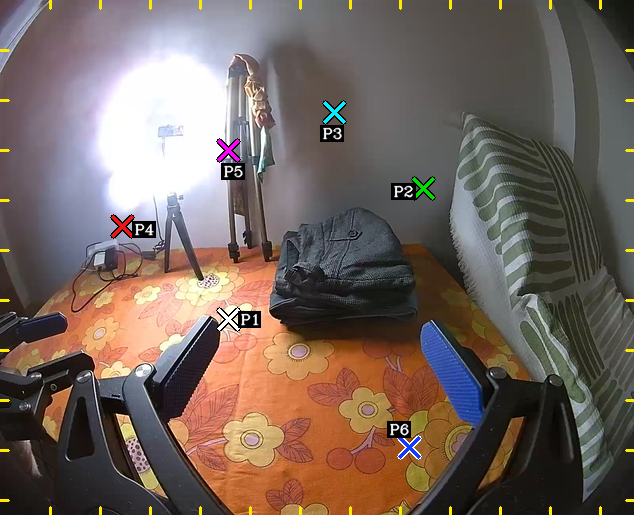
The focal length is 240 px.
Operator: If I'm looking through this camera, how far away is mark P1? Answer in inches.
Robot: about 16.2 inches
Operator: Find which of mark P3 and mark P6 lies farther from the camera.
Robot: mark P3
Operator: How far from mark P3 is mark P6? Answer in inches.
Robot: about 26.4 inches
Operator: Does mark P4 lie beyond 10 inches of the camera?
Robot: yes
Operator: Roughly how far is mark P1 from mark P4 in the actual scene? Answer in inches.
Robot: about 22.3 inches
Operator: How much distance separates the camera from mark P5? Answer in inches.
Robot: about 19.2 inches
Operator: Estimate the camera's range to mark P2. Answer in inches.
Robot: about 24.9 inches
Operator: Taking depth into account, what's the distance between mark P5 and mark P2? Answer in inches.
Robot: about 20.5 inches
